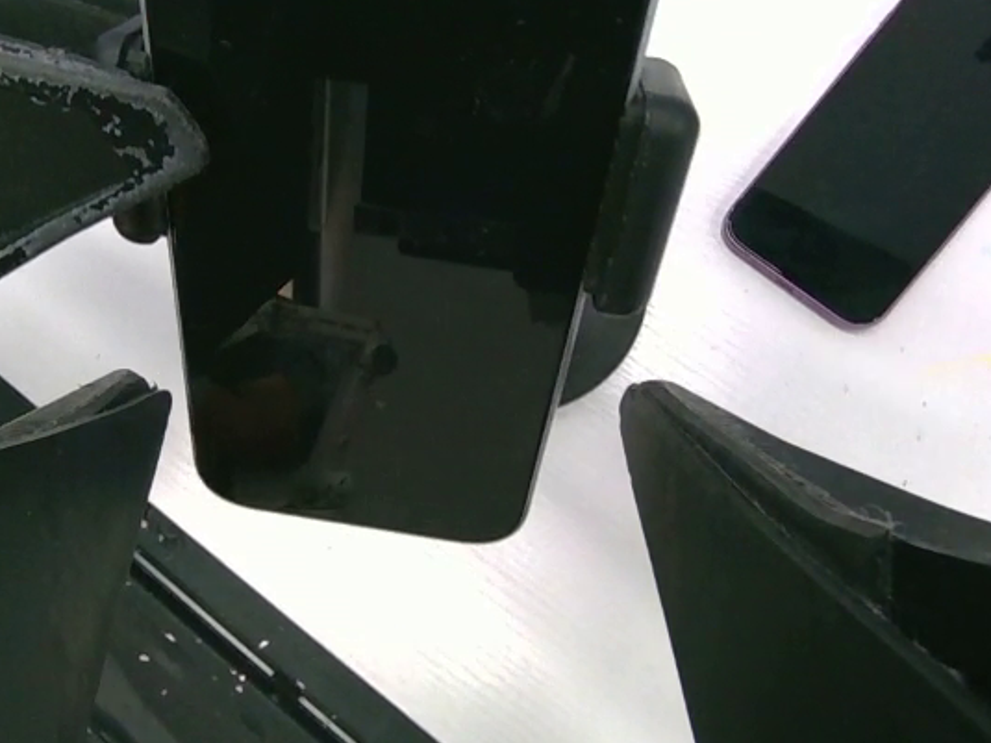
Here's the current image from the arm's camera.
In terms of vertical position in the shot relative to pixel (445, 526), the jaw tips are further up.
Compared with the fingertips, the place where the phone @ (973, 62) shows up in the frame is higher.
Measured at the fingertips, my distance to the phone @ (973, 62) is 30.3 cm.
